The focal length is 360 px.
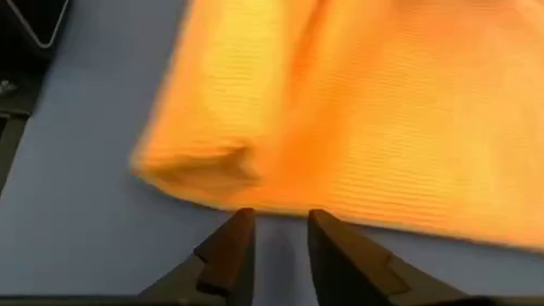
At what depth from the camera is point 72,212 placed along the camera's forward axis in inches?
4.21

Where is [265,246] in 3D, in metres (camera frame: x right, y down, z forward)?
(-0.002, 0.031, 0.119)

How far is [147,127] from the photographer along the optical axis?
0.126 m

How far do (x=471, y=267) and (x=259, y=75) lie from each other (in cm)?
10.4

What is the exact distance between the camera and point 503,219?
13.7 centimetres

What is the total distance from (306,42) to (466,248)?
3.86 inches

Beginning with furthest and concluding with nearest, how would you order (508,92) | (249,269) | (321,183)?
(508,92), (321,183), (249,269)

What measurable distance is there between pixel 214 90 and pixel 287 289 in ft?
0.219

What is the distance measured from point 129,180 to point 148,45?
0.193 ft

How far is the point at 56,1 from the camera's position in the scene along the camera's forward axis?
0.118 metres

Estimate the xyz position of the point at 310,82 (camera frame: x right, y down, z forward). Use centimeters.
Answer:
(1.4, -2.6, 13.4)

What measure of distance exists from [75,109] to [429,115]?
0.433 ft

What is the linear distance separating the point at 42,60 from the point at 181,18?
5.9 cm

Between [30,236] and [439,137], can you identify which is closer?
[30,236]

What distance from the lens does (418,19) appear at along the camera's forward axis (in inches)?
6.22

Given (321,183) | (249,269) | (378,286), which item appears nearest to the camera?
(378,286)

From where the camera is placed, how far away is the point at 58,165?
11.2 cm

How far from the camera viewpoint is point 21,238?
0.100 meters

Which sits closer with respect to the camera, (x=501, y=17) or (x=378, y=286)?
(x=378, y=286)

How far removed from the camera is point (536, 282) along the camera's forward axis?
0.455ft

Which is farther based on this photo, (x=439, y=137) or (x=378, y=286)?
(x=439, y=137)

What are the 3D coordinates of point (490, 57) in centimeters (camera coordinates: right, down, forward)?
(9.4, -4.1, 16.2)

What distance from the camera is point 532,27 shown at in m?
0.169
